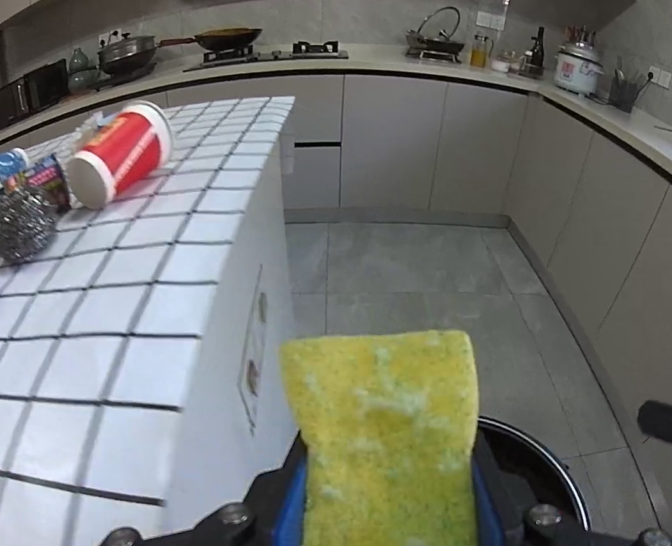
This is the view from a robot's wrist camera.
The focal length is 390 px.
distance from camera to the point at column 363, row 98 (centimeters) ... 156.2
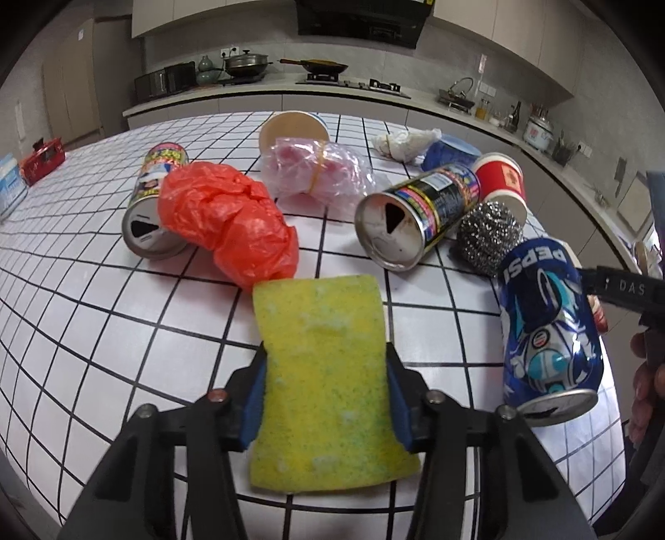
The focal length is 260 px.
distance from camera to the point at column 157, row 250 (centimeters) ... 15.2
